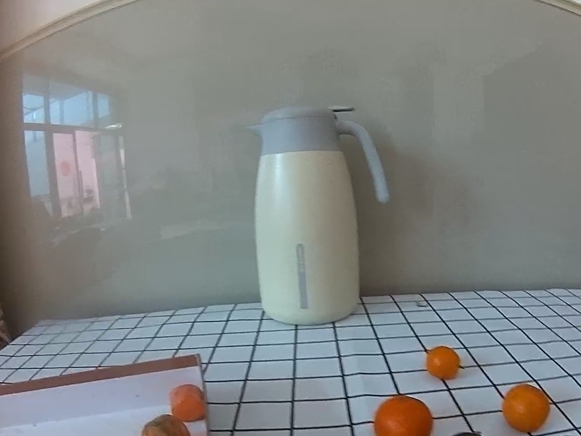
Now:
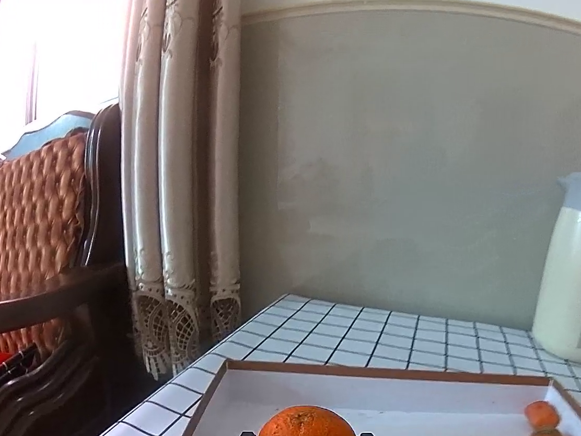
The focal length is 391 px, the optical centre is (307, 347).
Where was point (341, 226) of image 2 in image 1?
[69, 241]
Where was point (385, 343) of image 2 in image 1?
[90, 351]
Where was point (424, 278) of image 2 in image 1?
[149, 273]
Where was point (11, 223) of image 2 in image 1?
out of view
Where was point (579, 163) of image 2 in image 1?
[296, 105]
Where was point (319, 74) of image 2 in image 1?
[37, 100]
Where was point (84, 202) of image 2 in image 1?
out of view
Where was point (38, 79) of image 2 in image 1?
out of view
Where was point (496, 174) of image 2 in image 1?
[199, 145]
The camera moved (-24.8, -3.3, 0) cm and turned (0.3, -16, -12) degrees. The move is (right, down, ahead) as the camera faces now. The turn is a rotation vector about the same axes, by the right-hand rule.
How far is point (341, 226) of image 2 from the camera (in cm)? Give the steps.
Match in image 1: (69, 241)
Lens distortion: too large to triangulate
Depth ≈ 63.7 cm
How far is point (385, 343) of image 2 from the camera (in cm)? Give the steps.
Match in image 1: (90, 351)
Lens distortion: too large to triangulate
Depth ≈ 51.9 cm
